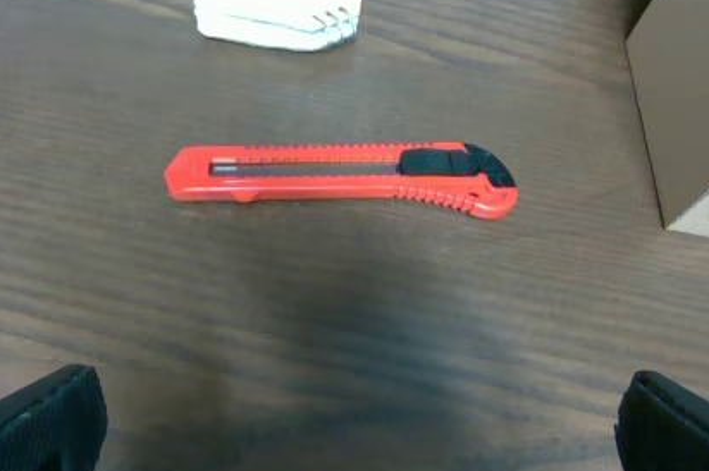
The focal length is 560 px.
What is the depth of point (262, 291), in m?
0.211
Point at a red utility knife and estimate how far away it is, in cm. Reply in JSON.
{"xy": [444, 174], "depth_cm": 24.0}
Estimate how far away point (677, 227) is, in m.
0.250
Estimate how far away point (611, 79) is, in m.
0.309
